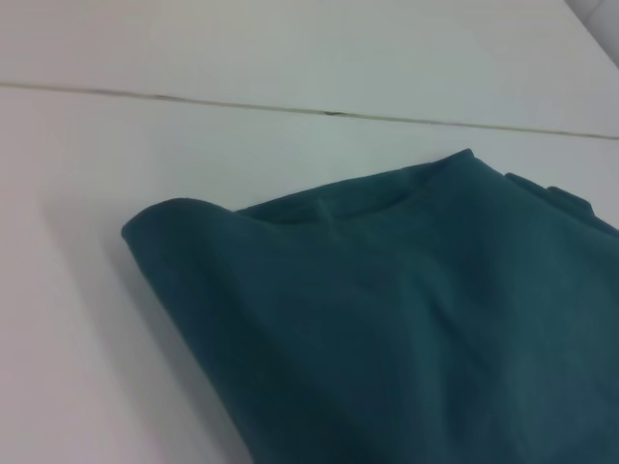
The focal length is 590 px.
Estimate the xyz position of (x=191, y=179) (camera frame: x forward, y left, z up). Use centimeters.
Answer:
(27.4, 5.2, 2.7)

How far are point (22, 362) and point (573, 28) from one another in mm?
681

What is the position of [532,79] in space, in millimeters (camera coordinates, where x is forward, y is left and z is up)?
(532, -205, 140)

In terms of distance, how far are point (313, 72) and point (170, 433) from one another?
0.804ft

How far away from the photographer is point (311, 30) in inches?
15.75

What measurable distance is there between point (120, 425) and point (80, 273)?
0.195ft

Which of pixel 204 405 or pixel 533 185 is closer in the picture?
pixel 204 405

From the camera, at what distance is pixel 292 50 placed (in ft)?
1.230

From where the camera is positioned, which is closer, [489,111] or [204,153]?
[204,153]

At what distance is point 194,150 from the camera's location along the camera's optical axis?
0.286 m

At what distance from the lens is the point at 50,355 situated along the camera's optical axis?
0.658 feet

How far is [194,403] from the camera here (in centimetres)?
21.4

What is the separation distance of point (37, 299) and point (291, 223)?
11.1 centimetres

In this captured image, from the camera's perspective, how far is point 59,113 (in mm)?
260

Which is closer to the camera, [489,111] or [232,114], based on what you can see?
[232,114]

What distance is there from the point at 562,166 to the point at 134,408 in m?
0.384

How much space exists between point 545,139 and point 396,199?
0.732ft

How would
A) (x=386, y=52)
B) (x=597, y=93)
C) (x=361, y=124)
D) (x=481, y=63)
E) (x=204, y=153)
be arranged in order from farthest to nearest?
1. (x=597, y=93)
2. (x=481, y=63)
3. (x=386, y=52)
4. (x=361, y=124)
5. (x=204, y=153)

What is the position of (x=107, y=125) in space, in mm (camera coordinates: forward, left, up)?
(269, 89, 51)

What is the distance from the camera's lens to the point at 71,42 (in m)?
0.289

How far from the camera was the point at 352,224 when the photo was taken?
280 mm

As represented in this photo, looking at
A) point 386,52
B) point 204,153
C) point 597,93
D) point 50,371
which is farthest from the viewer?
point 597,93

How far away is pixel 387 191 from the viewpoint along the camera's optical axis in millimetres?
318
